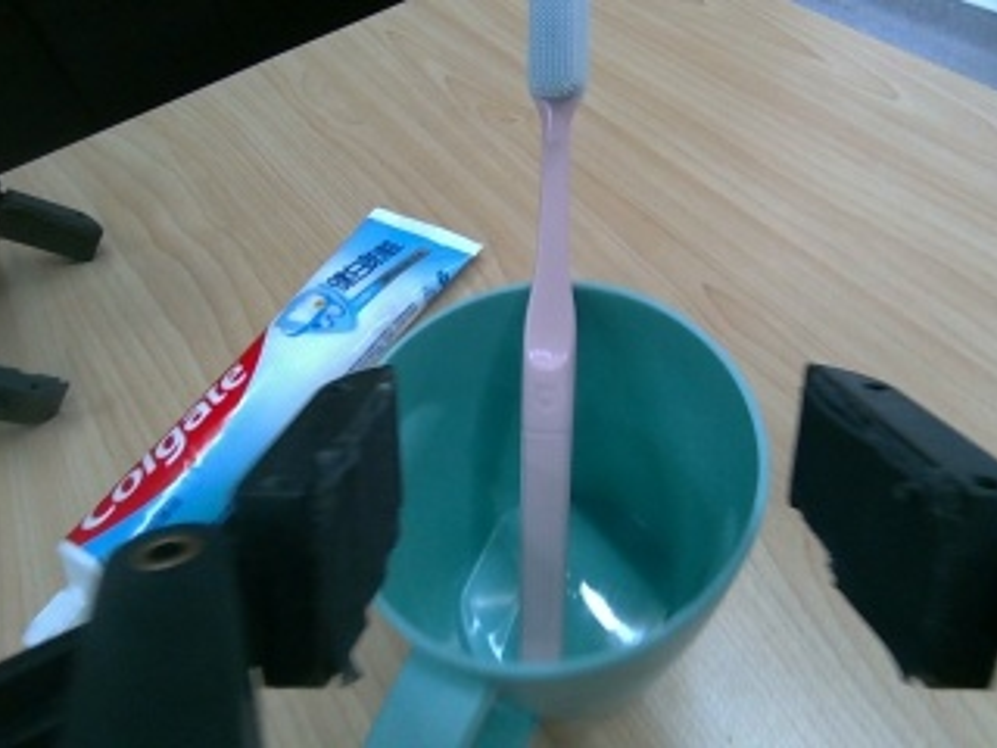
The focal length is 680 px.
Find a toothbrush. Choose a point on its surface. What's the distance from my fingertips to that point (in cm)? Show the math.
Where the fingertips would meet: at (594, 412), depth ~ 11.2 cm
Toothbrush: at (553, 350), depth ~ 15.2 cm
Forward = object depth - fingertip depth = 15.2 - 11.2 = 4.0 cm
Right of the fingertips ~ -0.6 cm
Down from the fingertips ~ -1.2 cm
Straight-line distance = sqrt(forward**2 + right**2 + down**2) = sqrt(4.0**2 + (-0.6)**2 + (-1.2)**2) = 4.2 cm
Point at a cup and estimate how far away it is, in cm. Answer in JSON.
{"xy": [668, 475], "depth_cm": 18.9}
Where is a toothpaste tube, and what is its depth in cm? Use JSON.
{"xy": [397, 260], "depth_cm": 29.4}
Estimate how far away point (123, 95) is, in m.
1.05
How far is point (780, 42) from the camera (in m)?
0.39
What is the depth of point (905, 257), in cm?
29.0
